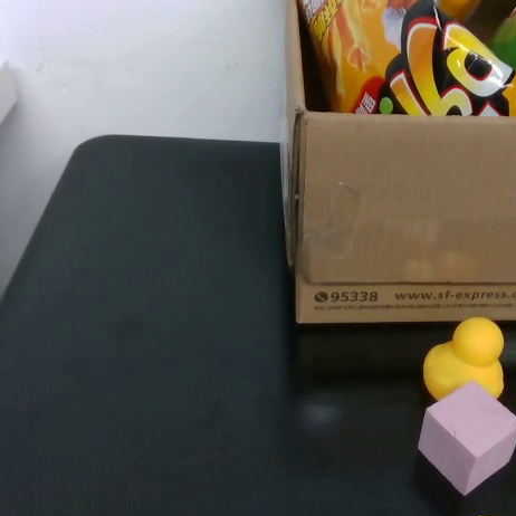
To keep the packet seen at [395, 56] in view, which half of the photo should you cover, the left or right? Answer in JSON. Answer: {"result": "left"}
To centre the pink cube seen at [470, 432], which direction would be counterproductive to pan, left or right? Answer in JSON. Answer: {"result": "left"}
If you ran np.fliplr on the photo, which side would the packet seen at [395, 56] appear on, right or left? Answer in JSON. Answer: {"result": "left"}
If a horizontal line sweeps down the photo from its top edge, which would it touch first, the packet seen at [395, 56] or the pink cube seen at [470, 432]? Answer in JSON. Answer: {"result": "the packet"}
